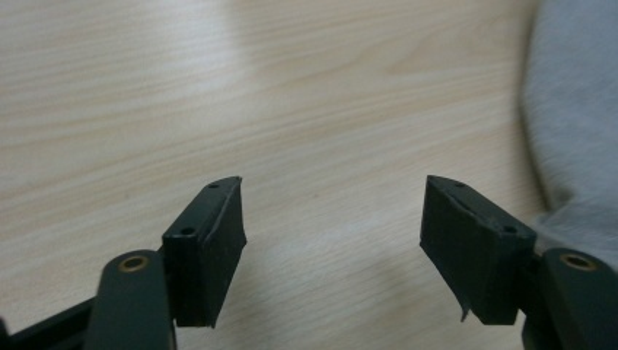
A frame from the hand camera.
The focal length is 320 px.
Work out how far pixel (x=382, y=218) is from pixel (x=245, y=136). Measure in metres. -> About 0.071 m apart.
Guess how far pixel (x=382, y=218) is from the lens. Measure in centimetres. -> The depth is 12.5 cm.
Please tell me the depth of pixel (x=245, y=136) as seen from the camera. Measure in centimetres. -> Close to 14.5 cm.
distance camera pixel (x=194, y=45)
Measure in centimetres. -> About 17.8 cm.
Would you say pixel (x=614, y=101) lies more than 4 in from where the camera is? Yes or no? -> yes
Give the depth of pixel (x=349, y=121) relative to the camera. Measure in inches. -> It's 6.0 in away.
